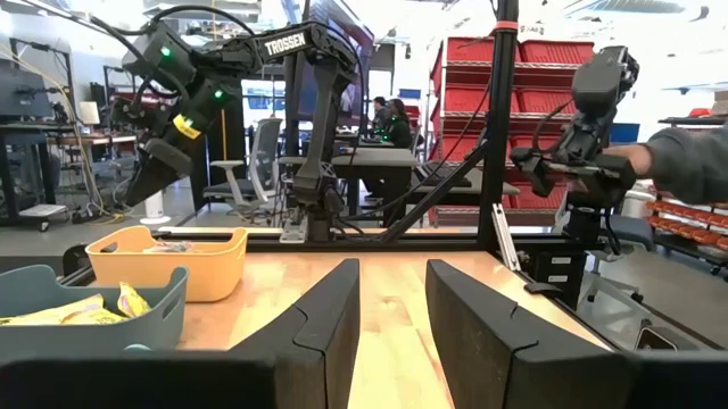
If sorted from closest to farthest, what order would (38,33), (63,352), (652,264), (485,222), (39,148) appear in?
(63,352) < (485,222) < (652,264) < (39,148) < (38,33)

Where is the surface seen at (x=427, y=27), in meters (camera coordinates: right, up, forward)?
(0.713, 2.142, 4.346)

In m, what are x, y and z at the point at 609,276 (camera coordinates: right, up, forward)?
(1.951, -0.550, 2.946)

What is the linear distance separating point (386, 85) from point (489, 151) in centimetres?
405.2

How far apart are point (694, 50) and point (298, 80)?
478.6 cm

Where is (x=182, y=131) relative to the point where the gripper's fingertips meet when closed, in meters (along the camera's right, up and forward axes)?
(-0.262, 0.125, 0.391)

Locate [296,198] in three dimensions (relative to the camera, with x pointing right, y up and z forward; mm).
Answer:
(-145, 21, 759)

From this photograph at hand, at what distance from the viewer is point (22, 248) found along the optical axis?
294.1 cm

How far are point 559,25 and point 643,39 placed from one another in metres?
1.011

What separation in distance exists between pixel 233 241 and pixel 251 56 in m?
0.294

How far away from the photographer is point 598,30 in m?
3.981

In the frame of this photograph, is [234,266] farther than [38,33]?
No

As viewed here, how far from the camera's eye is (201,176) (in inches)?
132.87

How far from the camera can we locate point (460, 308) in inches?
3.07

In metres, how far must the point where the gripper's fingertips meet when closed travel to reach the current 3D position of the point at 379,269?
0.584

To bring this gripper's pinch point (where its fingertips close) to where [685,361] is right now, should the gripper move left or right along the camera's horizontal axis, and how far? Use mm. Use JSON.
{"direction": "right", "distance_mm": 20}

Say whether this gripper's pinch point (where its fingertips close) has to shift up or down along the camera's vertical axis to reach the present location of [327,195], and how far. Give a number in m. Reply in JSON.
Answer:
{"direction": "up", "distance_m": 0.044}

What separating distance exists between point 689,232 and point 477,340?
4.554 meters

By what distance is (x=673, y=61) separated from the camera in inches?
156.49

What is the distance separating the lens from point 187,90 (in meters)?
0.500

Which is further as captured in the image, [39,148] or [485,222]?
[39,148]

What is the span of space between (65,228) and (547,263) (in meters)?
4.192

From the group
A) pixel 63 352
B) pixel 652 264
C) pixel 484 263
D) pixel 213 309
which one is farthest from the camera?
pixel 652 264

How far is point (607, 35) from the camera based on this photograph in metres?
4.002

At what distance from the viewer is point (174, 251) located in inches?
21.69

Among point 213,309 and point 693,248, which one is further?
point 693,248

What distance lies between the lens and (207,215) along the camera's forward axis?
11.278 ft
